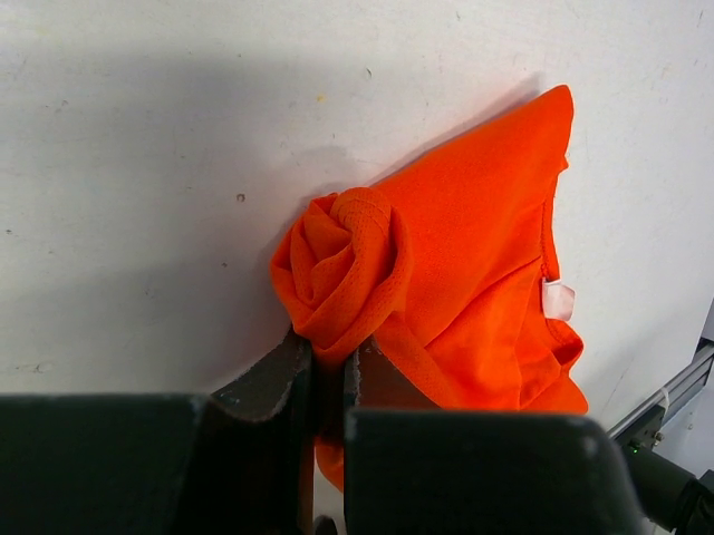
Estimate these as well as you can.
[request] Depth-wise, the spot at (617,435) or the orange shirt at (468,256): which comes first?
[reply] The orange shirt at (468,256)
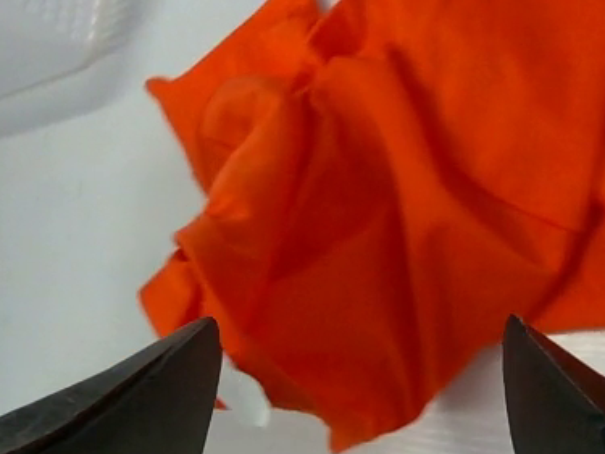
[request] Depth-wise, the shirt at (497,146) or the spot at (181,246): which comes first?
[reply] The spot at (181,246)
